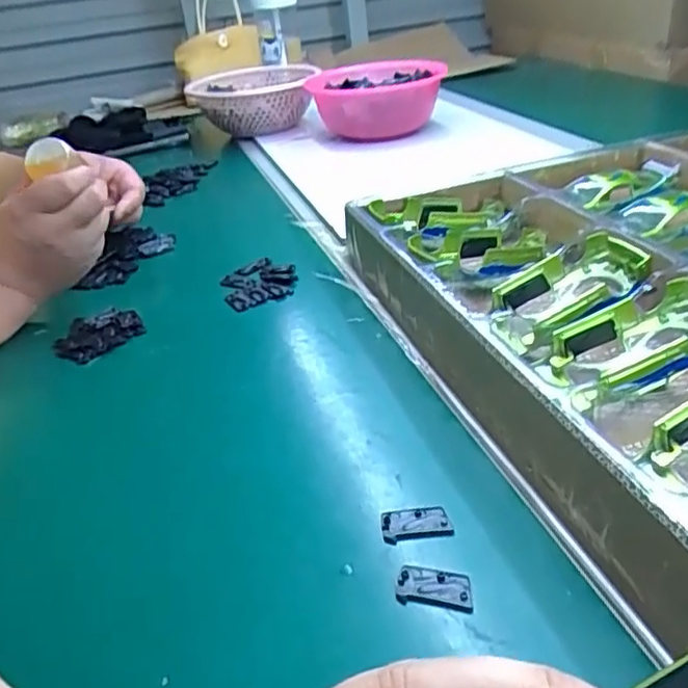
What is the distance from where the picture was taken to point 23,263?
0.52 meters

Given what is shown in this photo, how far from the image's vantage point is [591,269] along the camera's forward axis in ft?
1.50

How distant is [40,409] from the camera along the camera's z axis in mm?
538

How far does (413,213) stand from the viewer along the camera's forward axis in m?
0.59

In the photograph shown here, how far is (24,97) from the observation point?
47.95 inches

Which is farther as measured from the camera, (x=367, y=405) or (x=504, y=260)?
(x=504, y=260)

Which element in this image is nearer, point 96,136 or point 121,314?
point 121,314

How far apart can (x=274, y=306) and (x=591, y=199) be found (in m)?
0.29

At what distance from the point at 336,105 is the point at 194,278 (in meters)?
0.38

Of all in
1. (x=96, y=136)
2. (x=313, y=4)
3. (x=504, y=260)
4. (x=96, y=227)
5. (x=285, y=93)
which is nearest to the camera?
(x=504, y=260)

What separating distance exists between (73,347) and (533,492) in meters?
0.36

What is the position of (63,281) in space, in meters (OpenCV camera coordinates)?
(-0.229, -0.051, 0.547)

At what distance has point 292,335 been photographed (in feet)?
1.65

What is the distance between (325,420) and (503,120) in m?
0.85

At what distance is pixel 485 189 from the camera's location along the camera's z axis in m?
0.60

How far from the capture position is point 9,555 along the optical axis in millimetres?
544

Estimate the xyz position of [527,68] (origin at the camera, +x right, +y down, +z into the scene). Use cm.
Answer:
(31.3, -47.1, 114.1)

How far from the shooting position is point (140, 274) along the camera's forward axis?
25.42 inches

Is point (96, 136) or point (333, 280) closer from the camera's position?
point (333, 280)

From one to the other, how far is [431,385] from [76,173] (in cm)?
31.1

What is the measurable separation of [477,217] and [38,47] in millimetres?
889

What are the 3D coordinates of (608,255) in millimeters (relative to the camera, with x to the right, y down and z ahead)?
(180, -61, 456)

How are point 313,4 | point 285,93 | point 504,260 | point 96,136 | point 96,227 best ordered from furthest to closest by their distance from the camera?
point 313,4
point 96,136
point 285,93
point 96,227
point 504,260
